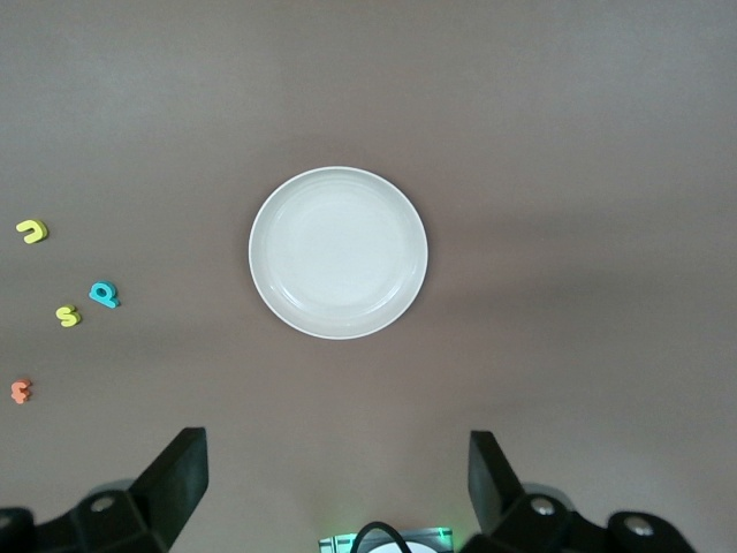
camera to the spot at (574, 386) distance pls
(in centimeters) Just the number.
58.2
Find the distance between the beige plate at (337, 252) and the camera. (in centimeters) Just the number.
51.5
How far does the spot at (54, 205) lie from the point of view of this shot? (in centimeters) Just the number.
49.1
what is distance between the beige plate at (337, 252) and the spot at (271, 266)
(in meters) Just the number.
0.078
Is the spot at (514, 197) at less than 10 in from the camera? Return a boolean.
False
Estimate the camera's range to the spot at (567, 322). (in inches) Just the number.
21.8
